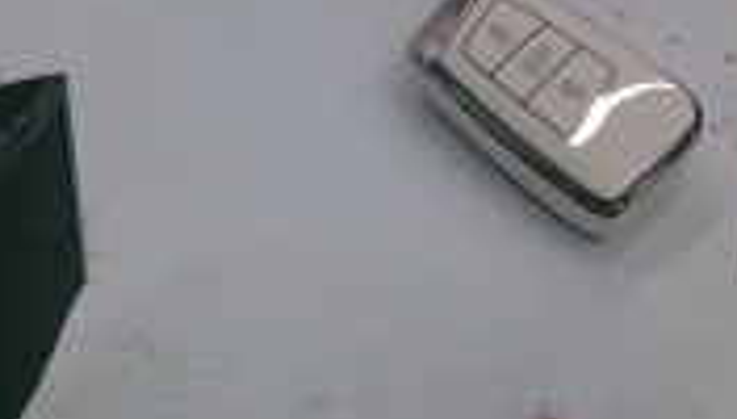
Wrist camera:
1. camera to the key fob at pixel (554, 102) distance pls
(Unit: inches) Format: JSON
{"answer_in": 7.9}
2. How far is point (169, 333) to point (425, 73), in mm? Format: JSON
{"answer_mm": 82}
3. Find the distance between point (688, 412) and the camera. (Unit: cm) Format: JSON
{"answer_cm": 17.8}
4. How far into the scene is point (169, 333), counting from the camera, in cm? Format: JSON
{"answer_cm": 18.2}
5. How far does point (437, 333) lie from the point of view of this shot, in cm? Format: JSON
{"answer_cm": 18.5}
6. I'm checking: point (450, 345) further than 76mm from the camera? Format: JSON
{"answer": true}
